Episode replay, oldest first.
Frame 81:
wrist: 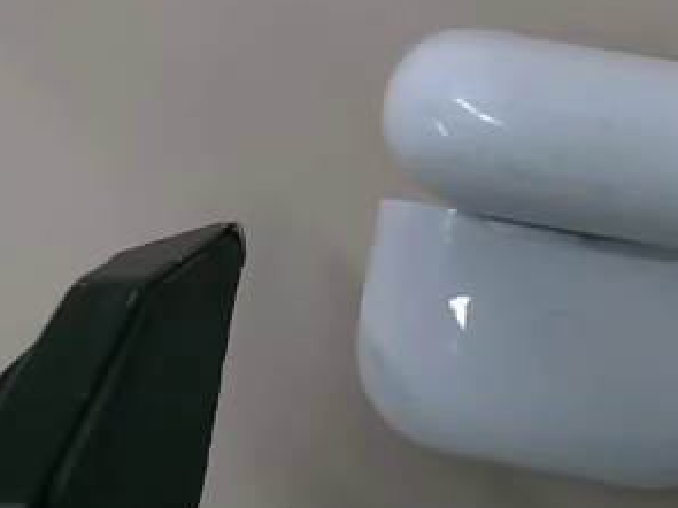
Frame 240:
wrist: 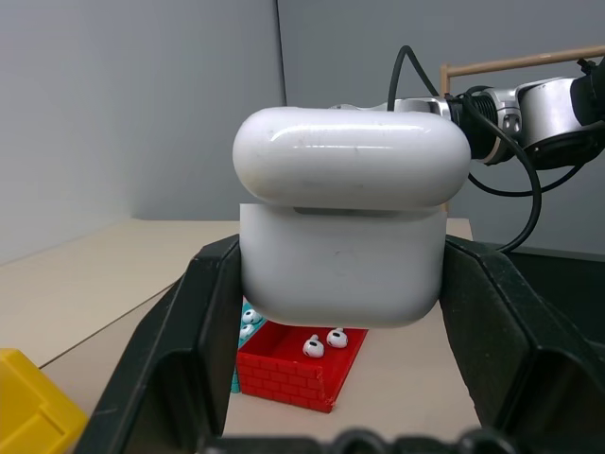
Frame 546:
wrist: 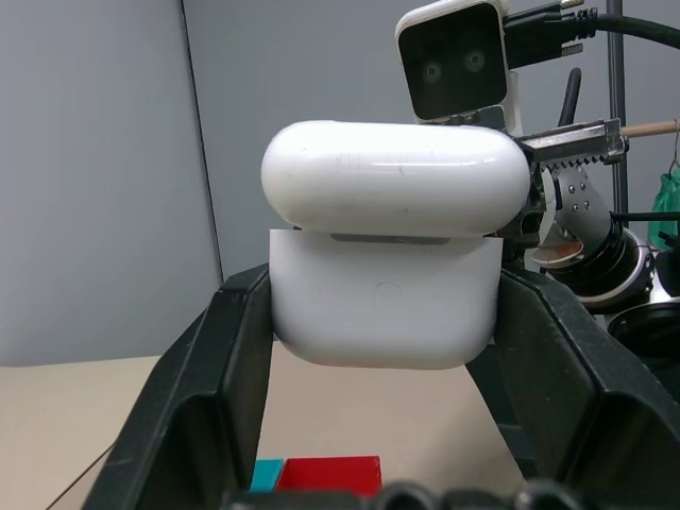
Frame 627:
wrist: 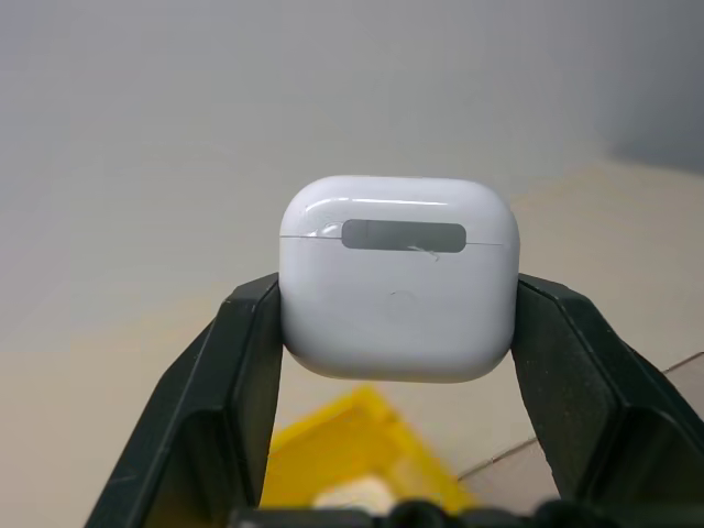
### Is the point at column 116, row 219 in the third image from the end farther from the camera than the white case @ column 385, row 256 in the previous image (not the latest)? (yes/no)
yes

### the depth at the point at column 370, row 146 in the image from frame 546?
74 mm

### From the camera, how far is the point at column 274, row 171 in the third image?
75 mm

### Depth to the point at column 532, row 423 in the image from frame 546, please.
73 mm

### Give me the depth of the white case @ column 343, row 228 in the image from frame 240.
84 mm

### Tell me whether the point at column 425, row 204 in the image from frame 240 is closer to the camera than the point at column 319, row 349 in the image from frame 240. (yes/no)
yes

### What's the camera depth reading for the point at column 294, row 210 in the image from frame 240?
84 mm

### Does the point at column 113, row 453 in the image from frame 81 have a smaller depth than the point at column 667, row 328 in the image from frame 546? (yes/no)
yes

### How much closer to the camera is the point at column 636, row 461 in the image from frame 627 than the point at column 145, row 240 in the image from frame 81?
56 mm

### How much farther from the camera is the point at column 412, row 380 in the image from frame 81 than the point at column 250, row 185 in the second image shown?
24 mm

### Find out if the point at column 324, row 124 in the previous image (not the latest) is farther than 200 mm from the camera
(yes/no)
no

